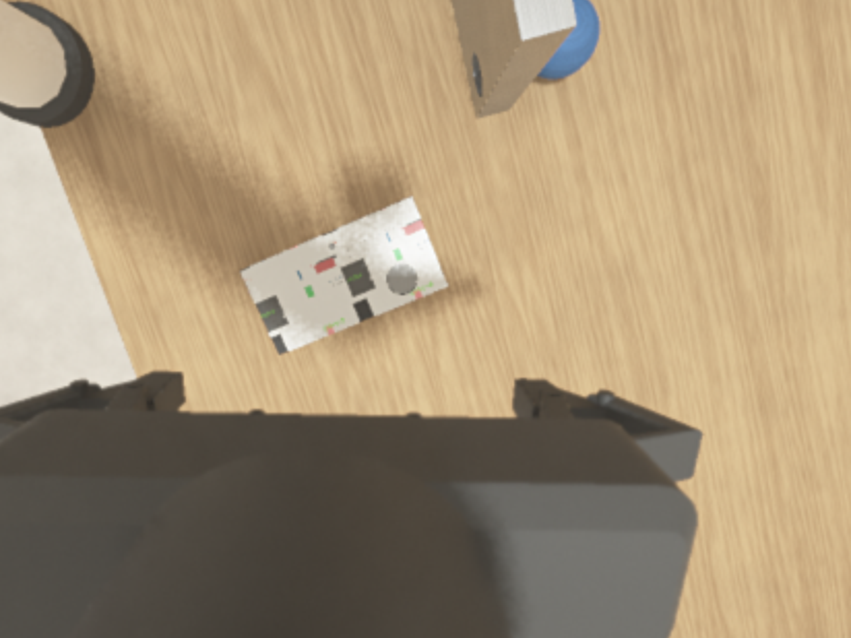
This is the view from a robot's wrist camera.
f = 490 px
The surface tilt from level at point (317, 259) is 0 degrees.
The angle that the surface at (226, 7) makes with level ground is 0 degrees.
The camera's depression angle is 80 degrees.
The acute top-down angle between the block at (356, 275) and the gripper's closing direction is 24 degrees.
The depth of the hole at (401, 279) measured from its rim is 22 mm.
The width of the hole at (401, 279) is 26 mm.
